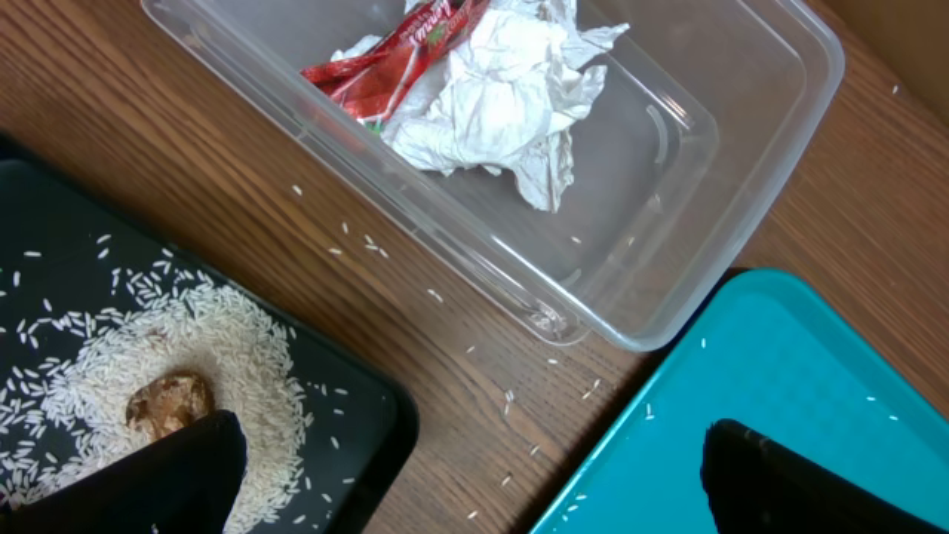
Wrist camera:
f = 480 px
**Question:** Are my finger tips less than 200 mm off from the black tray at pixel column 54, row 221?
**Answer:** no

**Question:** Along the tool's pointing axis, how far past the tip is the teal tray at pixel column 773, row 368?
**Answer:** roughly 184 mm

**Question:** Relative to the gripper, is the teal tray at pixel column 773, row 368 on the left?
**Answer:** no

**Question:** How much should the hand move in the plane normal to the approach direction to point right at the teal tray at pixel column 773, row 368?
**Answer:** right: 197 mm, down: 126 mm

